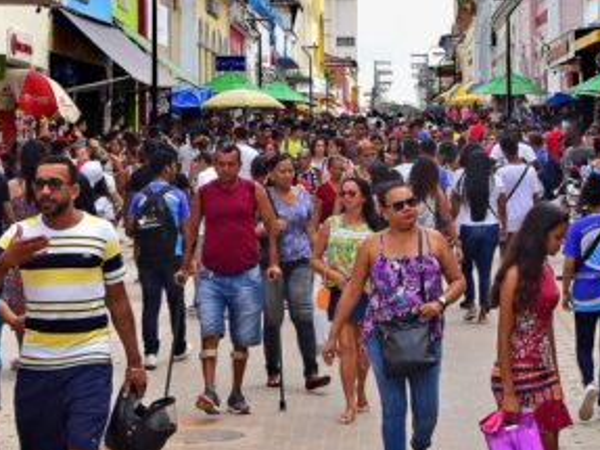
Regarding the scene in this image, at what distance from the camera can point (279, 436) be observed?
1079 cm

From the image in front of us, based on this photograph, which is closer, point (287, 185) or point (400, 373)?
point (400, 373)

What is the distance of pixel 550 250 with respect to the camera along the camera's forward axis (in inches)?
303

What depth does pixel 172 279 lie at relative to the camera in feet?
44.1

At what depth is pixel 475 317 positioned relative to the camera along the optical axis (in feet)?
55.8

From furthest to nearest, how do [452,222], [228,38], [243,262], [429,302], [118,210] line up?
[228,38]
[118,210]
[452,222]
[243,262]
[429,302]

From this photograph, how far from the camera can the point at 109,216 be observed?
1732 cm

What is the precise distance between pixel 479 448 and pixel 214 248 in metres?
2.44

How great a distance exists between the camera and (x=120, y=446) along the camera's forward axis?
7.43 m

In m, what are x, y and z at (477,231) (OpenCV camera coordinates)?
(1.69, 0.06, 16.31)

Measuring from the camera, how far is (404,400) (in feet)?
29.3

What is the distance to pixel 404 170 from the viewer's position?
16.2 meters

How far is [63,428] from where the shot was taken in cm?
711

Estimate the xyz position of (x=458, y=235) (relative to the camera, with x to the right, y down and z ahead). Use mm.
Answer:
(1528, 97, 16507)

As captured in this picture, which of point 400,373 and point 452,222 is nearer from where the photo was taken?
point 400,373

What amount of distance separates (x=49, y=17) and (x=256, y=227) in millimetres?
26205

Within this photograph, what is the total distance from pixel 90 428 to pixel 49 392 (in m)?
0.23

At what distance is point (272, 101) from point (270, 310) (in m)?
26.8

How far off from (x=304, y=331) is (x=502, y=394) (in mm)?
5088

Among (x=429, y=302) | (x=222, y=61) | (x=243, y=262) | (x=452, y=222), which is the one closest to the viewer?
(x=429, y=302)

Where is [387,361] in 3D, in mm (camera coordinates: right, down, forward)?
(443, 688, 8699)

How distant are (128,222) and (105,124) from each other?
3251 cm

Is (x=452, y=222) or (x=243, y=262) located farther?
(x=452, y=222)
